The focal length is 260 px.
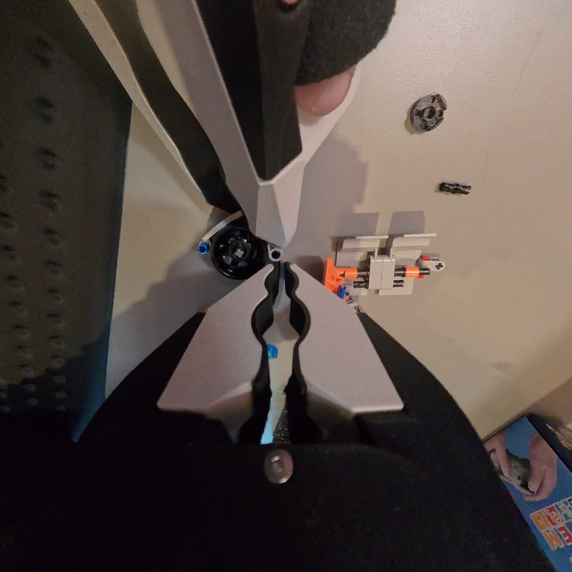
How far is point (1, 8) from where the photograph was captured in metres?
0.099

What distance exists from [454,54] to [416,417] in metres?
0.162

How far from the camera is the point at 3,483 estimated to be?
0.638 ft

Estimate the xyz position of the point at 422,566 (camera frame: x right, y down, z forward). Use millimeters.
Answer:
(21, 42, 38)

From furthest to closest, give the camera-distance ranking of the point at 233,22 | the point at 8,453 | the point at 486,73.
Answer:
1. the point at 8,453
2. the point at 486,73
3. the point at 233,22

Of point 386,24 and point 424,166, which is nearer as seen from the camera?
point 386,24

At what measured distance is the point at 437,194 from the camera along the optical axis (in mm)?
157

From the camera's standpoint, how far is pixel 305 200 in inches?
6.24

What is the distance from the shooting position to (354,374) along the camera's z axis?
2.85 inches

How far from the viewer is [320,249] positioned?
0.572 feet

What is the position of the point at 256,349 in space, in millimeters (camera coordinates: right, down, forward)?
(-9, 20, 79)

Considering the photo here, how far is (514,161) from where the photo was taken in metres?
0.148

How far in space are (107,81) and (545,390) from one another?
1.326 ft

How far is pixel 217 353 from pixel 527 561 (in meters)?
0.074

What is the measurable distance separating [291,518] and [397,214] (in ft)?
0.533

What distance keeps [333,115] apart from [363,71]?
6.4cm

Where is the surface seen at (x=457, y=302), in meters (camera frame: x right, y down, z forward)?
(0.130, 0.013, 0.197)

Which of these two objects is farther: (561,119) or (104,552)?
(561,119)

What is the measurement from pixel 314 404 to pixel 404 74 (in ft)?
0.513

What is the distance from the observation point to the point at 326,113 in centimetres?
7.7

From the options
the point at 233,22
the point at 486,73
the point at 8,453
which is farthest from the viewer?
the point at 8,453

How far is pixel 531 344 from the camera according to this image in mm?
218
